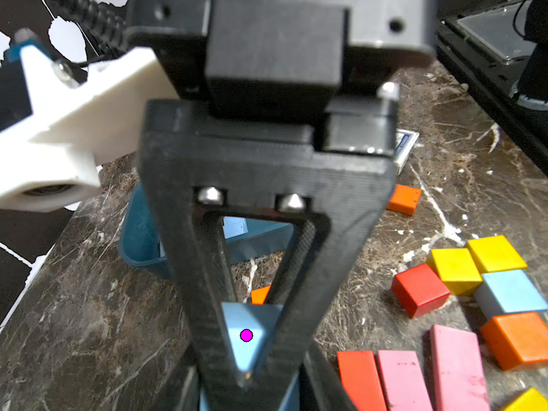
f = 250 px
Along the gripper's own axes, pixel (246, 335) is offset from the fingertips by 0.000 m left, 0.021 m up and 0.014 m back.
